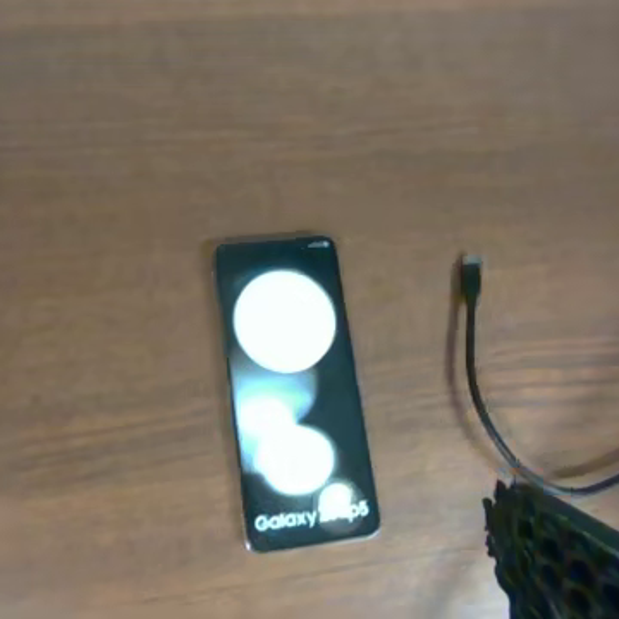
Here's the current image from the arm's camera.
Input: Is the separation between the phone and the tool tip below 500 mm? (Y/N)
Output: Y.
